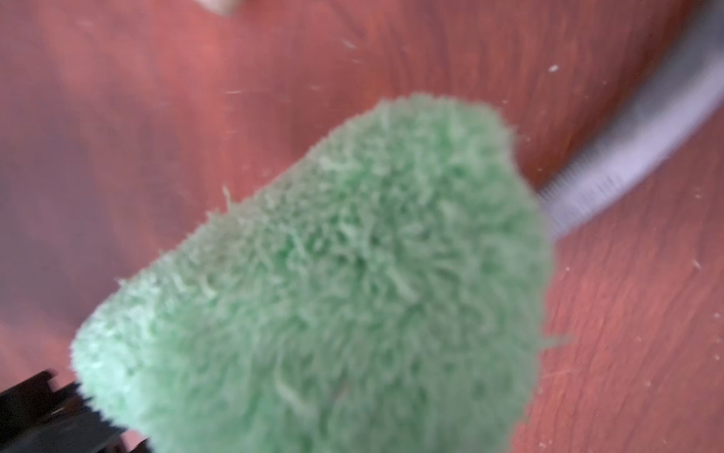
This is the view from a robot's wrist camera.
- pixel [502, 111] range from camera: 4 in
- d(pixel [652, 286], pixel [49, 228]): 12 in
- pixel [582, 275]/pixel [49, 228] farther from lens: pixel [49, 228]
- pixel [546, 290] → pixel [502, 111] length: 2 in
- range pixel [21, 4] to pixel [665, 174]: 10 in
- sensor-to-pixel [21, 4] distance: 4 in
